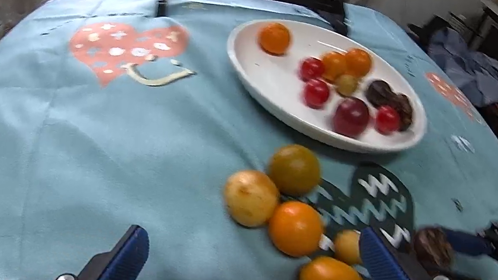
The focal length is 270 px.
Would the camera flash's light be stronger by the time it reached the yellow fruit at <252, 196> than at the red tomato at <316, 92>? yes
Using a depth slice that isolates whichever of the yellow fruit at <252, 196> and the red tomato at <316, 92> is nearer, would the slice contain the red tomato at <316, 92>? no
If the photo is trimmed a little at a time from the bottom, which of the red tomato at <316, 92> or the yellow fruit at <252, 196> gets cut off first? the yellow fruit
